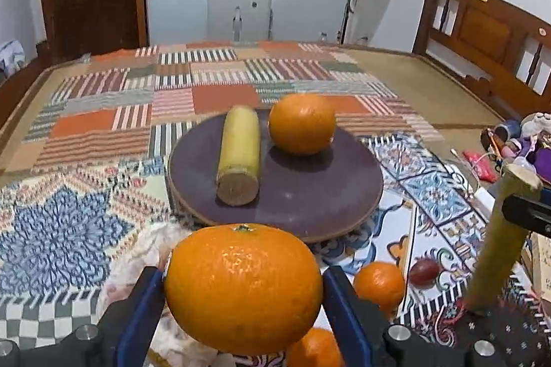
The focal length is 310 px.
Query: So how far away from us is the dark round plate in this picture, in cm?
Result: 26.3
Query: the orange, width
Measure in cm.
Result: 6.8
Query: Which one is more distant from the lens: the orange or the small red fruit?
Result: orange
